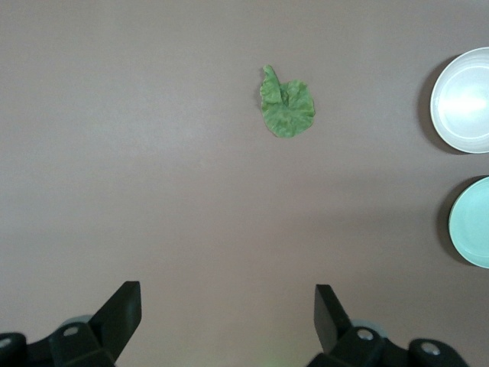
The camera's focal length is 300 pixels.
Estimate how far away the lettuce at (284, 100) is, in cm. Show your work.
Real span ≈ 10.6 cm
Edge pixels: (261, 102), (313, 99)
Apparent span = √((313 − 261)² + (102 − 99)²) = 52 px
Depth = focal length × real span / apparent span = 300 × 10.6 / 52 = 61.2 cm
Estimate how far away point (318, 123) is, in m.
0.61
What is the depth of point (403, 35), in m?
0.58
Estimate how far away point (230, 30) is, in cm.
59.3
